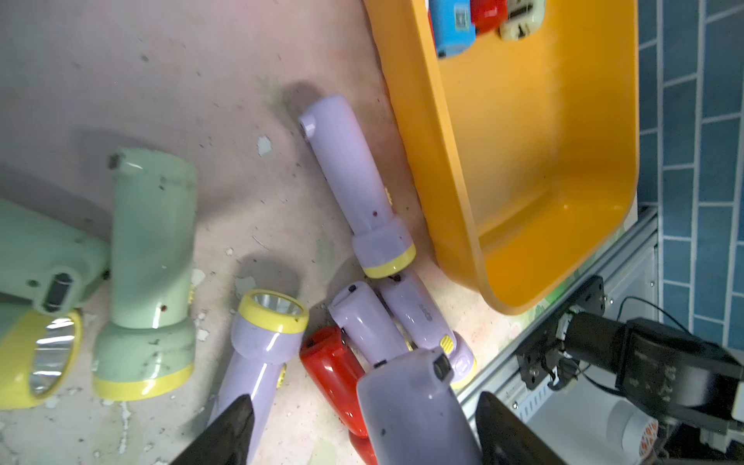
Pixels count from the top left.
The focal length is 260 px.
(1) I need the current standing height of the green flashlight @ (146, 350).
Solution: 0.045 m
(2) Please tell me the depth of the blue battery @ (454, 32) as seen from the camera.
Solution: 0.191 m
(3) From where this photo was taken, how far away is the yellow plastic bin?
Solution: 0.295 m
